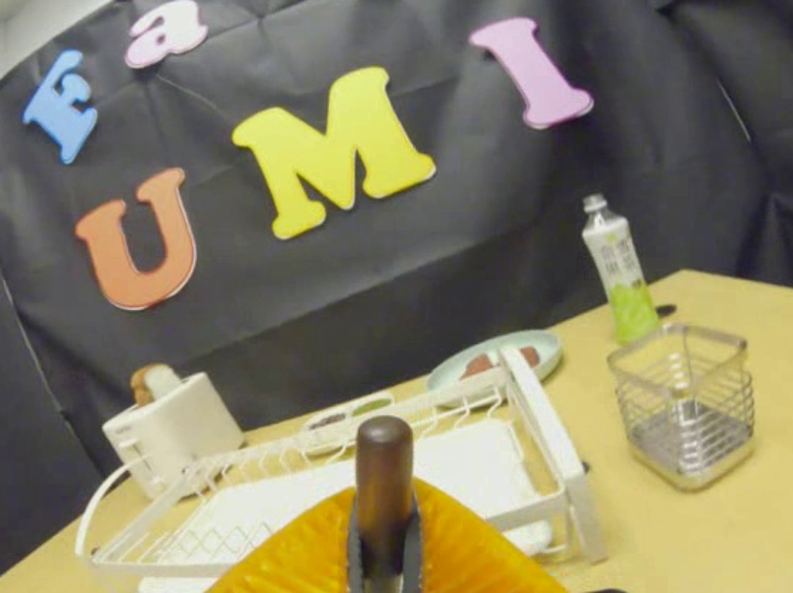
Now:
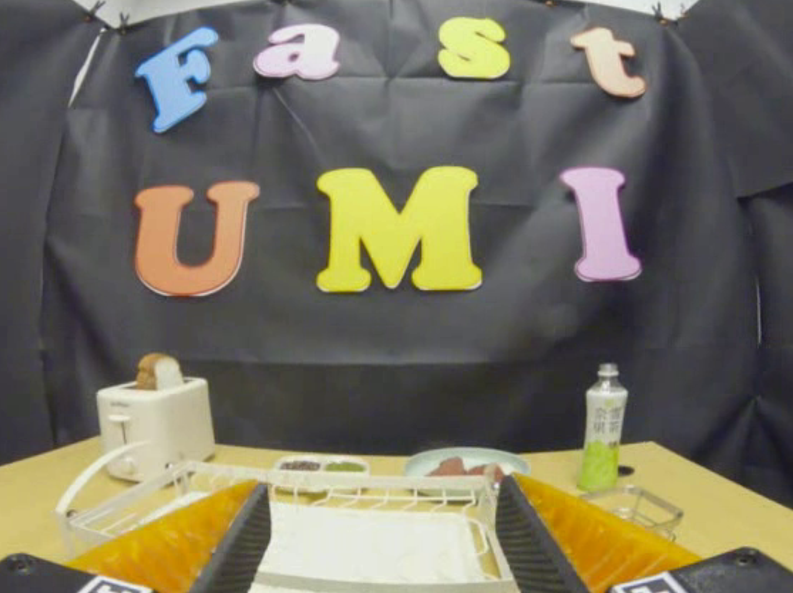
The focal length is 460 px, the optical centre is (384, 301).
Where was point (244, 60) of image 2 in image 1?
[116, 63]
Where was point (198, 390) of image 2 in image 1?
[198, 385]
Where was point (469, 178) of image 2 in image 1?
[378, 75]
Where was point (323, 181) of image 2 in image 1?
[239, 135]
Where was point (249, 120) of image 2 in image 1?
[146, 113]
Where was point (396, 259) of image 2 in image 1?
[341, 179]
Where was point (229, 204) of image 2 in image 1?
[161, 196]
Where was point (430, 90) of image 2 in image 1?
[304, 13]
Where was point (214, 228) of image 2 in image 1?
[157, 225]
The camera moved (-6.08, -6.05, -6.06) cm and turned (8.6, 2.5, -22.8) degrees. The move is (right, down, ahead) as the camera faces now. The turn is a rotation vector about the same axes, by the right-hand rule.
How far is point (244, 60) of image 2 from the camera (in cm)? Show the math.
Match in image 1: (116, 63)
Lens distortion: too large to triangulate
Depth by eye ≈ 100.7 cm
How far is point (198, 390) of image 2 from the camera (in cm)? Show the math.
Match in image 1: (198, 385)
Lens distortion: too large to triangulate
Depth by eye ≈ 73.3 cm
